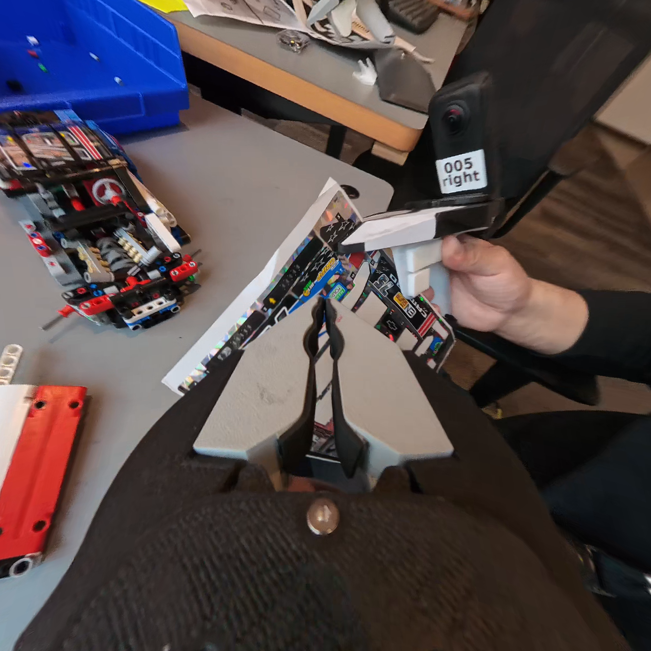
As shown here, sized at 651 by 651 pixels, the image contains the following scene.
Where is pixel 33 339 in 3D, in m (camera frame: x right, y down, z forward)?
(-0.219, 0.011, 0.204)

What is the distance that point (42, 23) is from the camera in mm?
409

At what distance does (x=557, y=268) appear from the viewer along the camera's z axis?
68.11 inches

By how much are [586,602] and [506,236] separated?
2.155 meters

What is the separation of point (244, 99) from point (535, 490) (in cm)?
60.5

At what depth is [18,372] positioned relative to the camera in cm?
19.1

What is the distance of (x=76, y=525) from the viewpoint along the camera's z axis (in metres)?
0.159

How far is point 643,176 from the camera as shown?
3.233 m

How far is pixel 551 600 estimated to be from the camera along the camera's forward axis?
41 millimetres

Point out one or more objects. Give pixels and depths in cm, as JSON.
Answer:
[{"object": "part-built lego car", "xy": [105, 239], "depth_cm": 22.3}, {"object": "blue bin", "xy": [88, 53], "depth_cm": 43.5}, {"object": "sticker sheet", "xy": [292, 278], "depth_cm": 15.8}, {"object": "small white beam", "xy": [8, 362], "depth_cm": 18.3}, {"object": "grey table", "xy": [229, 169], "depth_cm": 37.0}]

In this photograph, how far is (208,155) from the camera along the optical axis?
1.230ft

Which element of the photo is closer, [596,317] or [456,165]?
[456,165]

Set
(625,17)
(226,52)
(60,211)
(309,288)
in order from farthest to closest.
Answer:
(625,17) → (226,52) → (60,211) → (309,288)

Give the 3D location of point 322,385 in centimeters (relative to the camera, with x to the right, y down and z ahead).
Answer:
(-0.2, 3.9, 17.7)

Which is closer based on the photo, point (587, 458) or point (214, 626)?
point (214, 626)

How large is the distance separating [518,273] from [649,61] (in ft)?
19.817

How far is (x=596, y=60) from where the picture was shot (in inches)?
30.70

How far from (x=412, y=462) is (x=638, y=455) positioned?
0.232 m
